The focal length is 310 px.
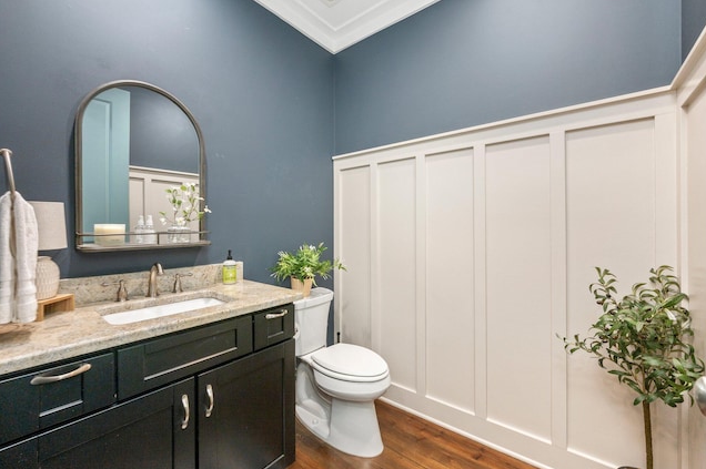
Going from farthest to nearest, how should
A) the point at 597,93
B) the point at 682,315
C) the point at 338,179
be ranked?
the point at 338,179
the point at 597,93
the point at 682,315

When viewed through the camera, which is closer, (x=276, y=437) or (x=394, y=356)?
(x=276, y=437)

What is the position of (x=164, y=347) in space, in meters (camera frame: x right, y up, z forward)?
(-0.68, -0.41, 1.13)

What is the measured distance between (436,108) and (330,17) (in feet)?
3.74

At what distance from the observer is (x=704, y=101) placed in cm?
107

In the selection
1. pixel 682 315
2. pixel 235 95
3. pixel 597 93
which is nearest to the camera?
pixel 682 315

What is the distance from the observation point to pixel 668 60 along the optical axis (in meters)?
1.37

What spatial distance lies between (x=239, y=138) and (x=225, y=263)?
80 centimetres

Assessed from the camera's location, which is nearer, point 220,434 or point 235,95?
point 220,434

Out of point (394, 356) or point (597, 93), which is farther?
point (394, 356)

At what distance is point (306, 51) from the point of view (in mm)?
2435

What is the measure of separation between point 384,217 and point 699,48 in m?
1.64

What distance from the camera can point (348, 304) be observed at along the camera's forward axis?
2525 millimetres

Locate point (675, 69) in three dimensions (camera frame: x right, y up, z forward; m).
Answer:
(1.40, 0.72, 1.36)

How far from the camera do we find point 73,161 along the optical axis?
55.2 inches

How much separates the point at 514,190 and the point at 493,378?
3.59 ft

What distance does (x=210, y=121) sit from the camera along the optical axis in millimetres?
1867

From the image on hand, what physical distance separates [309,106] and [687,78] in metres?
2.10

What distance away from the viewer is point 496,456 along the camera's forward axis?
1747 mm

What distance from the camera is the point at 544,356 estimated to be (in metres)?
1.66

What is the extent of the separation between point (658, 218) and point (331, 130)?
7.03 ft

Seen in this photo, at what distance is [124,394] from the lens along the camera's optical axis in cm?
104

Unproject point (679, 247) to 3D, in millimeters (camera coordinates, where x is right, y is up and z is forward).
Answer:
(1378, -56, 1316)
